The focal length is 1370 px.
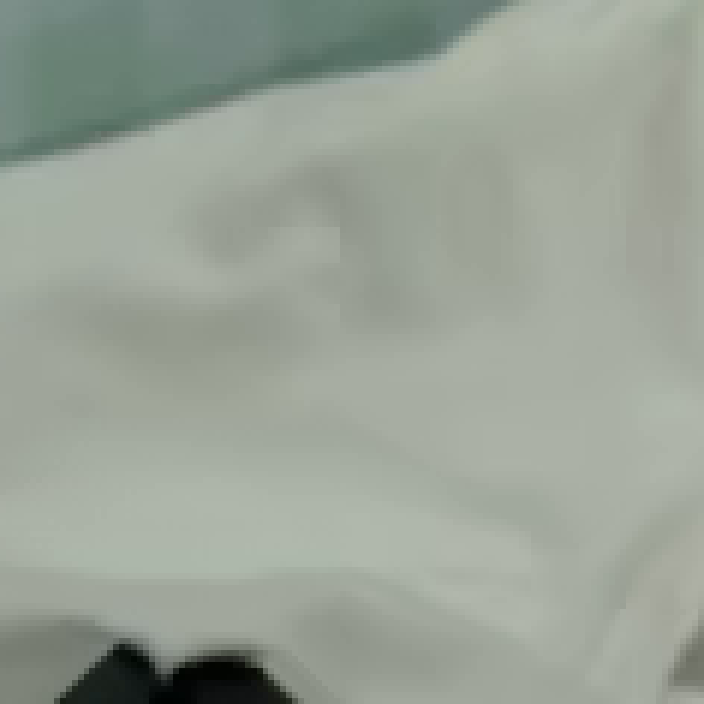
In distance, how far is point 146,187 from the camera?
0.35 metres

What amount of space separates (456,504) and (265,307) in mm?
66

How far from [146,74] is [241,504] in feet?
0.40

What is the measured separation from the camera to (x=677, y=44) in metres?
0.32

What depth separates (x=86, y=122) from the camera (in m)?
0.37

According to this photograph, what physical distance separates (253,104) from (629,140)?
0.09 m

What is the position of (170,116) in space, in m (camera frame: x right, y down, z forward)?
(-0.048, -0.062, 0.360)

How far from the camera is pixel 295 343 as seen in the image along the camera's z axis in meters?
0.33

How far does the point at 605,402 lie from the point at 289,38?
0.401ft

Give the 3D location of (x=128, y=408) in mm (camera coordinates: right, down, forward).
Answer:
(-56, 14, 340)

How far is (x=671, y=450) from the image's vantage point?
0.31 metres

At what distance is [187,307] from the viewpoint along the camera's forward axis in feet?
1.10

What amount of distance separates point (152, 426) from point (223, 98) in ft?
0.29

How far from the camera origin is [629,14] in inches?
12.66

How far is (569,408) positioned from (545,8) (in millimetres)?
92

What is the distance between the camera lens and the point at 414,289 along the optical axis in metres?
0.33

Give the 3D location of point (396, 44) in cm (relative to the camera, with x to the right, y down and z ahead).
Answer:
(1.0, -7.5, 34.3)

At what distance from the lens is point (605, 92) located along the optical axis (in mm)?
322
